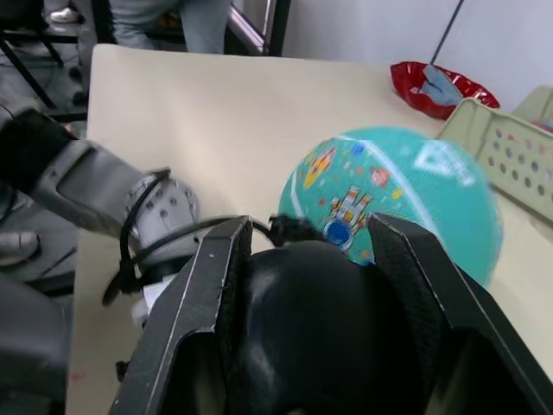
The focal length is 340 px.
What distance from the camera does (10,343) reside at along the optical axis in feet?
1.193

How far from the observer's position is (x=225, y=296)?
66 mm

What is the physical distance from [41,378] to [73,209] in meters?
0.284

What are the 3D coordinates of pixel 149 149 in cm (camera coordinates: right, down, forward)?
(-16.5, -7.2, 44.0)

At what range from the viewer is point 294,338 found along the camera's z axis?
65 millimetres

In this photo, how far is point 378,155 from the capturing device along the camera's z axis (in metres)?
0.221

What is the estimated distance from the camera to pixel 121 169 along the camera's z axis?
26.5 cm

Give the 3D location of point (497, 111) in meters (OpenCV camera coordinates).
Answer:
(0.306, -0.128, 0.451)

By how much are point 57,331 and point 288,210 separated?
0.353 m

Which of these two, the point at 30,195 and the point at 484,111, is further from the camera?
the point at 484,111

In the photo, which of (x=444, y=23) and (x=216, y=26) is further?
(x=216, y=26)

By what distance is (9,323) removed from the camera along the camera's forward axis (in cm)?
36.4

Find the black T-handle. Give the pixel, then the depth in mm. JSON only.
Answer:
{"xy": [319, 346], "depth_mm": 65}

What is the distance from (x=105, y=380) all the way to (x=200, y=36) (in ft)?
4.179

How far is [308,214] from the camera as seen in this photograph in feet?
0.743

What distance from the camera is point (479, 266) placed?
213mm

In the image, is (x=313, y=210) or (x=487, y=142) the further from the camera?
(x=487, y=142)

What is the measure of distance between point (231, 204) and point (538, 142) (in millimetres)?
401
